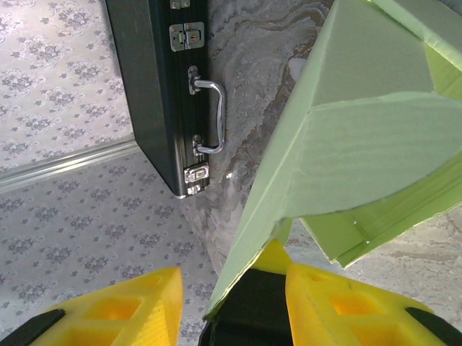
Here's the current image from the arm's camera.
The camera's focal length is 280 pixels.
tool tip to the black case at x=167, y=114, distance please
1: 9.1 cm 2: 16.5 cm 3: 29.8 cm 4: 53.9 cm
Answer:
3
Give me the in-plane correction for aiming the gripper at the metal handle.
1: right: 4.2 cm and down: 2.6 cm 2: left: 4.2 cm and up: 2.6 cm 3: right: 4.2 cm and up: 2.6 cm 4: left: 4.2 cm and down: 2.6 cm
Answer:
2
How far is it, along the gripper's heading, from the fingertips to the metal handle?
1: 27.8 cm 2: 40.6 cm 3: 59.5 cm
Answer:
1
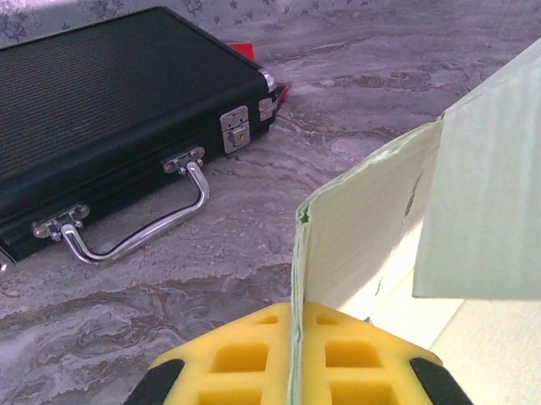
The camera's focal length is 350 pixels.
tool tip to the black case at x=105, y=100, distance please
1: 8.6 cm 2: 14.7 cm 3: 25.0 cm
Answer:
3
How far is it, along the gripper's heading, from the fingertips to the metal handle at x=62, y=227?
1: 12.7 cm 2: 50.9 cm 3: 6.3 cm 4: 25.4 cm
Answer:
1
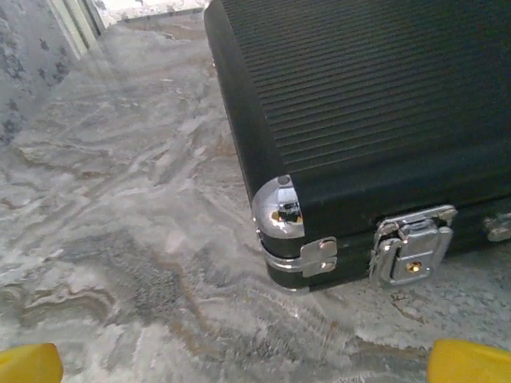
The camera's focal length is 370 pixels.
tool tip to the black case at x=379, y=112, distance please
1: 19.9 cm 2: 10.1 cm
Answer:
2
